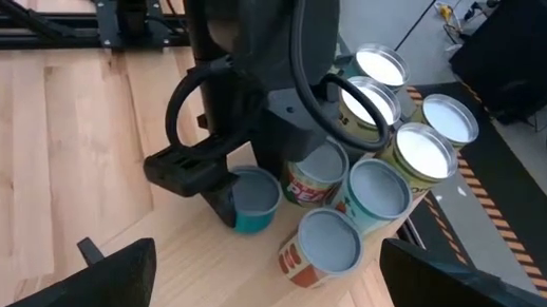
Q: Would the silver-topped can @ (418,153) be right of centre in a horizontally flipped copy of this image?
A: no
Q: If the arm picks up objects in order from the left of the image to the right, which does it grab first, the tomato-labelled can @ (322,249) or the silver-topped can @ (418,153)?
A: the tomato-labelled can
